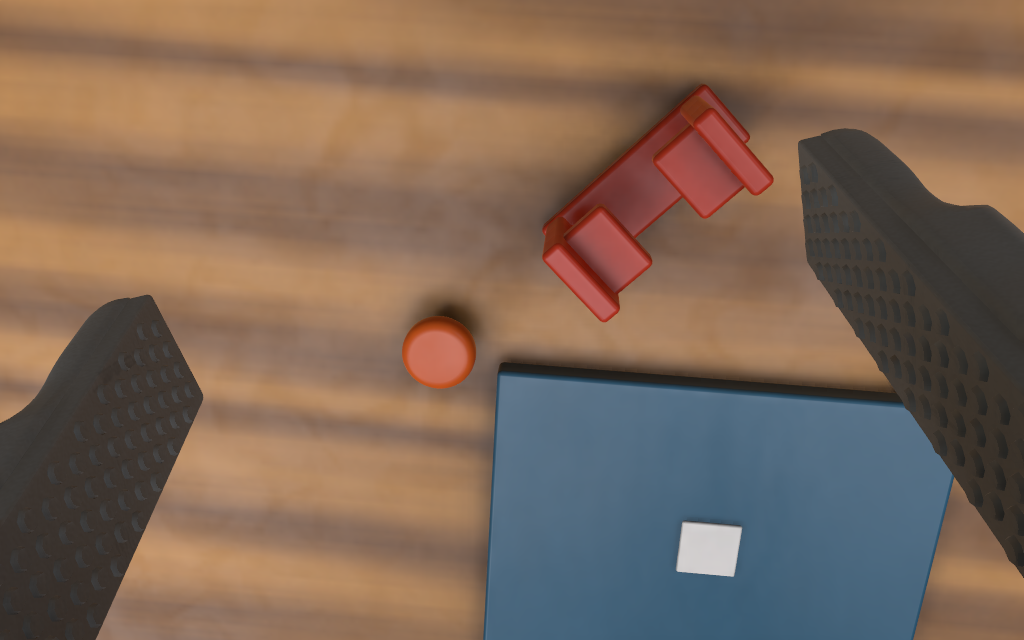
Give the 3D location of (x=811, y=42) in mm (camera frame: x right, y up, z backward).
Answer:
(103, 96, -308)

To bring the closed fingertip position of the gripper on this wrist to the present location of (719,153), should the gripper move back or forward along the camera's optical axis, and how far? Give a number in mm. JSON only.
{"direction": "forward", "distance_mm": 115}

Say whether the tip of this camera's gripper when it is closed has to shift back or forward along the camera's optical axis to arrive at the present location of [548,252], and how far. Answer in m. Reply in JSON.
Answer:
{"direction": "forward", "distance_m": 0.129}

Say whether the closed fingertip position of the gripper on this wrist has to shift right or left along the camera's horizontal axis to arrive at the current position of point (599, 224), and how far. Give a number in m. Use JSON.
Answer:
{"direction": "right", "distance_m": 0.033}

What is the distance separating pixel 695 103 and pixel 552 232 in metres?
0.061

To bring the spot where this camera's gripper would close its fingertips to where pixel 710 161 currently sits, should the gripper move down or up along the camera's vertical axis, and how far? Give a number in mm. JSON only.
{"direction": "up", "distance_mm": 41}

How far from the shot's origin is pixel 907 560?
1.177 feet

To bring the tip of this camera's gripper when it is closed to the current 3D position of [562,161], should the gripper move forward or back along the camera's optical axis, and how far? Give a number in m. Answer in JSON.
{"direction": "forward", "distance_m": 0.182}

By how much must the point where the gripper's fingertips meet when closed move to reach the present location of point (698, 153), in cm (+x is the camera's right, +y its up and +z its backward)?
(6.2, 4.4, -12.5)

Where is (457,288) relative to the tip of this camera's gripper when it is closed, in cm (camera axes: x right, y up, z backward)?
(-1.6, 0.5, -20.1)

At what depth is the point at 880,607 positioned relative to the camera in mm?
367

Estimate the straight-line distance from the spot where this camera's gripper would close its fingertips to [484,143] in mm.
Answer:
191

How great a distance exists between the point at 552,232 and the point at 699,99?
62 millimetres

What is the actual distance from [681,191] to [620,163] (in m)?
0.048

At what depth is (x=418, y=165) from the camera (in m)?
0.332

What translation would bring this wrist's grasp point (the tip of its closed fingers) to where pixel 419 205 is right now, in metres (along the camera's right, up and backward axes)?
(-0.030, 0.036, -0.191)

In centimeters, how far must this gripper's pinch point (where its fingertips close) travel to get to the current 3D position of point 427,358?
19.1

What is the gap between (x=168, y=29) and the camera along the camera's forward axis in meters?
0.322

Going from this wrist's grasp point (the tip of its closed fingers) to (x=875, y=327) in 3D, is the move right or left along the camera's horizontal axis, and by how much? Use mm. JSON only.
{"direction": "right", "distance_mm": 53}

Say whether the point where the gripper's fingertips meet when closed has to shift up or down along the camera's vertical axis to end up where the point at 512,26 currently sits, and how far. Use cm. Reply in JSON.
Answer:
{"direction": "up", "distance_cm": 9.6}
